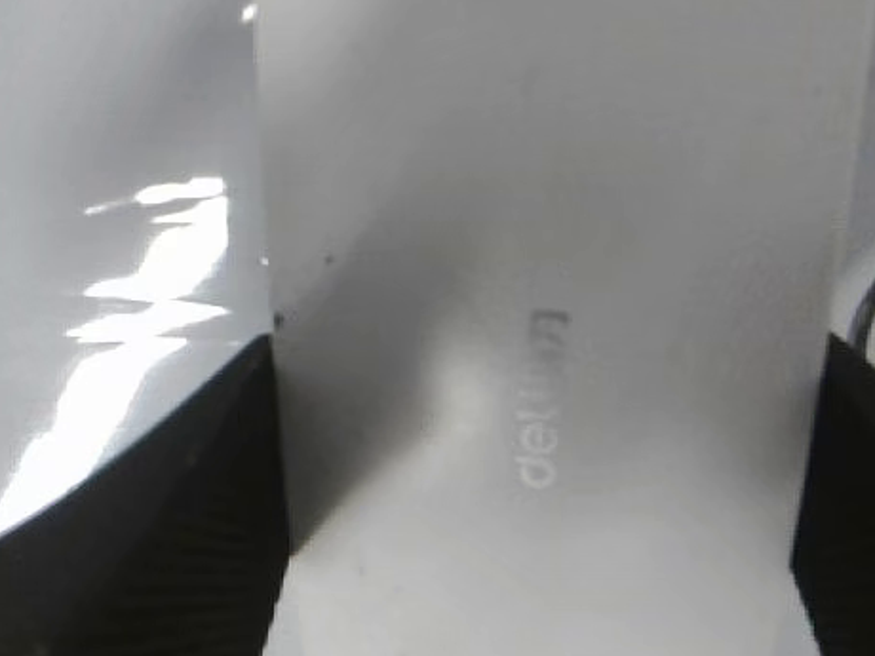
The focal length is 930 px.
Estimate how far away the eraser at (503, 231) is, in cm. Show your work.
True size ≈ 5.9 cm
Edges: (267, 231), (843, 231)
Apparent size = 843 − 267 = 576 px
Depth = focal length × true size ÷ apparent size = 930 × 5.9 ÷ 576 = 9.5 cm
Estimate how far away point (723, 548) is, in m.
0.11
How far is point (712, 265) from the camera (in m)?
0.10
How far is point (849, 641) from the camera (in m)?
0.10
